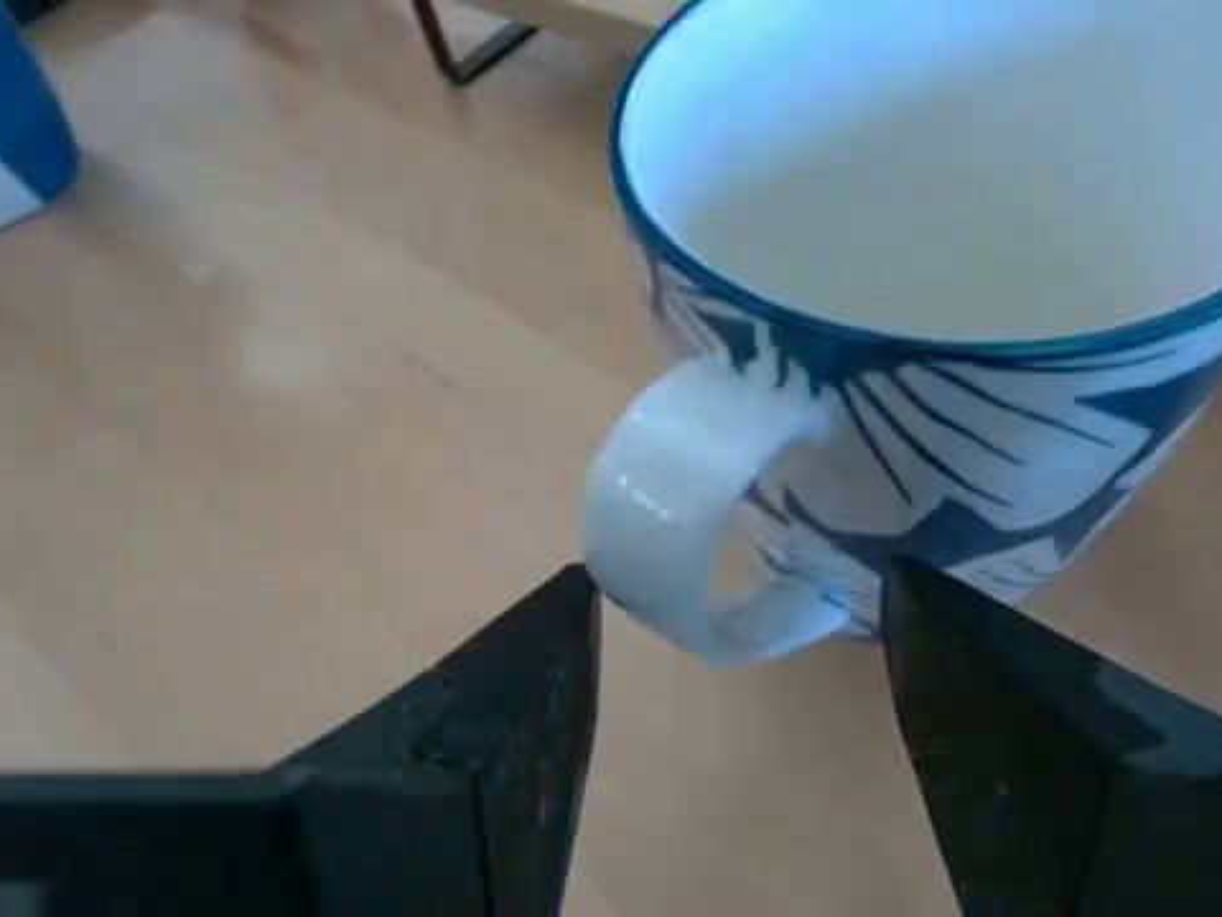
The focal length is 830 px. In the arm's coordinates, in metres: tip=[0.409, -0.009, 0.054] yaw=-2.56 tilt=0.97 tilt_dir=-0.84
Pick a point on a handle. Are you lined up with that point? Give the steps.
Handle: pixel (709, 424)
Where the gripper would land if lowered straight down: (747, 599)
Error right in the picture: about -0.001 m
Error up in the picture: about 0.011 m
Picture right, in the arm's axes = (cos(yaw), sin(yaw)) = (cos(-2.56), sin(-2.56)) = (-0.836, -0.549)
Picture up, in the arm's axes = (-sin(yaw), cos(yaw)) = (0.549, -0.836)
Move = error right * picture right + error up * picture up = -0.001 * (-0.836, -0.549) + 0.011 * (0.549, -0.836) = (0.007, -0.009) m
Goal = tip + move = (0.409, -0.009) + (0.007, -0.009) = (0.416, -0.018) m
Distance to move = sqrt(0.007^2 + (-0.009)^2) = 0.011 m
Lined up (within 0.02 m)? 0.011 < 0.02, so yes
